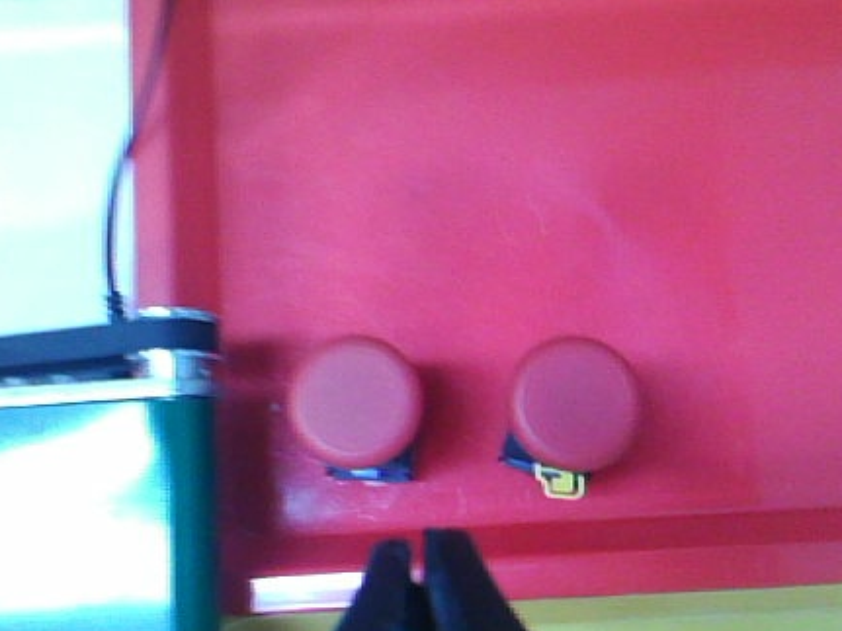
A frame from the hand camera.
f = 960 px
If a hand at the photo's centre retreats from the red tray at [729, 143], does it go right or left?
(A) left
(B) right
A
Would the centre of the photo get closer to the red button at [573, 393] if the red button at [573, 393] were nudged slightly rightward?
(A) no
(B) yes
A
